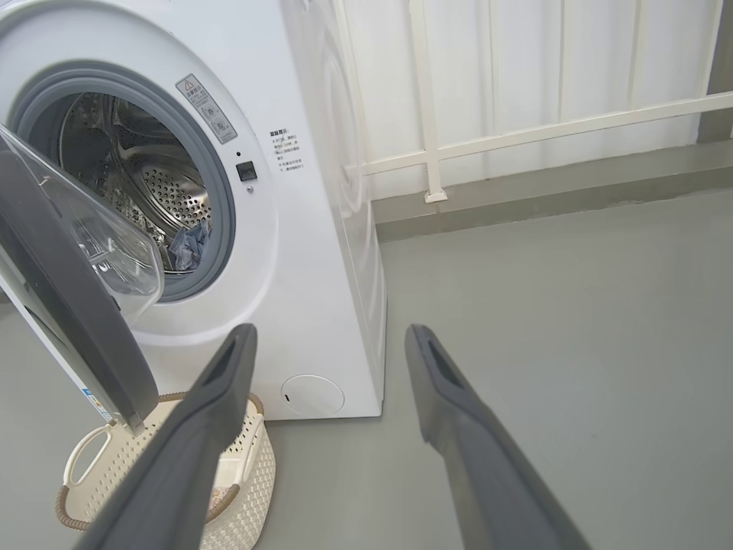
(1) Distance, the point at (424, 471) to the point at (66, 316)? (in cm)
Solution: 49.9 cm
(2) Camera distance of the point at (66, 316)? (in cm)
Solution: 22.5 cm
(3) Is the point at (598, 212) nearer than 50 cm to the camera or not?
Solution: no
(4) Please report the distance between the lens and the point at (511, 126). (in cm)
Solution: 119.8 cm
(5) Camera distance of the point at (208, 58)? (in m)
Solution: 0.363 m
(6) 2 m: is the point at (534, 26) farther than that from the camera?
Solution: no
